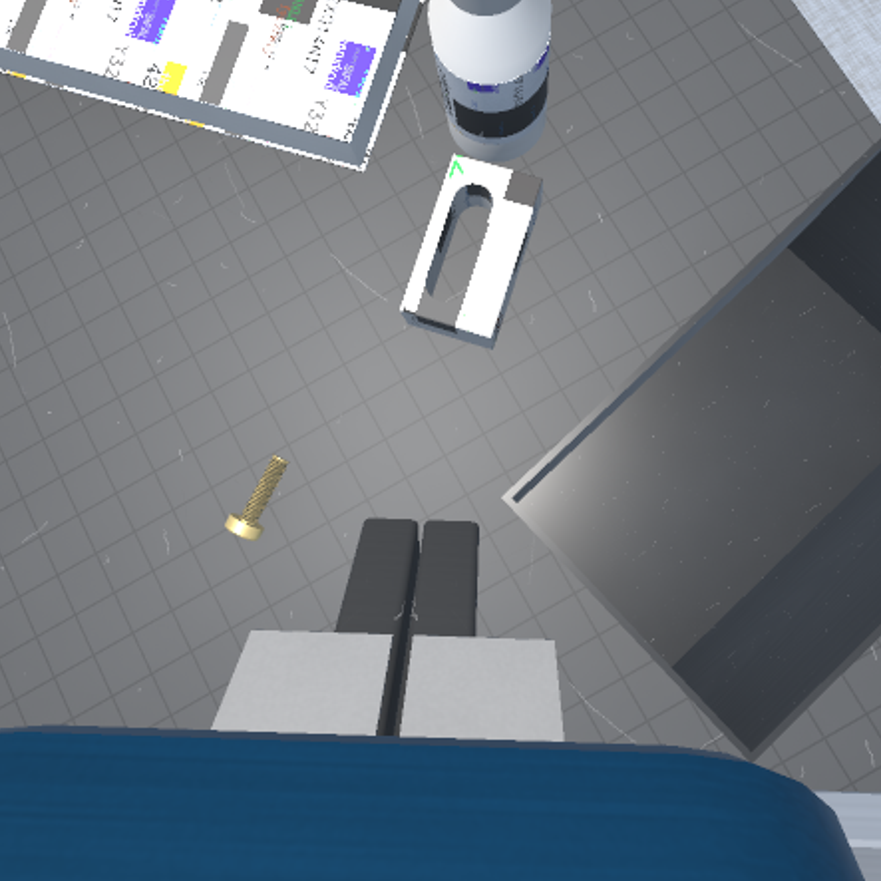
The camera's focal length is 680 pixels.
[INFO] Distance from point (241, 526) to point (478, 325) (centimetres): 12.7
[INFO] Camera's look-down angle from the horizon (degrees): 80
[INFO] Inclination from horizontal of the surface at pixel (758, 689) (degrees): 90
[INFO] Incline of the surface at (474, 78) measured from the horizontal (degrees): 90
